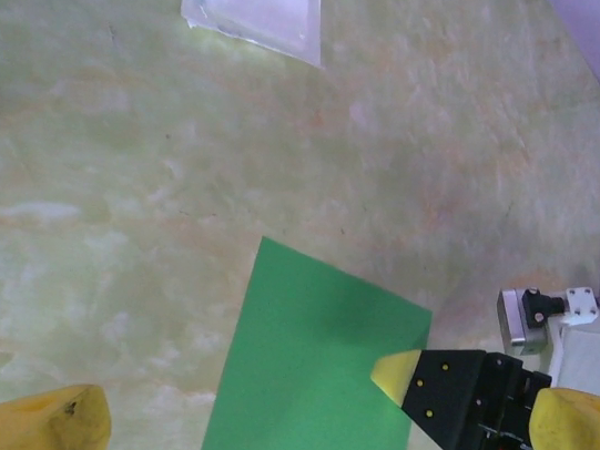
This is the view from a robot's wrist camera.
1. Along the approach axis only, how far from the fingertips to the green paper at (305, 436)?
About 121 mm
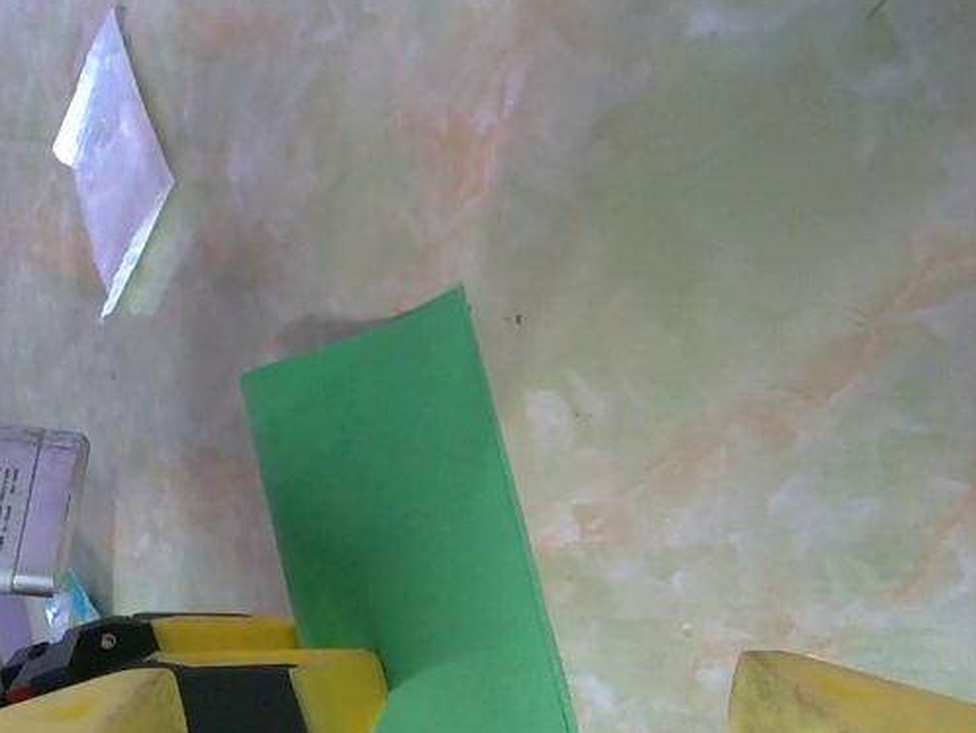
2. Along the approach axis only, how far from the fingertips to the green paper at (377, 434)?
About 136 mm
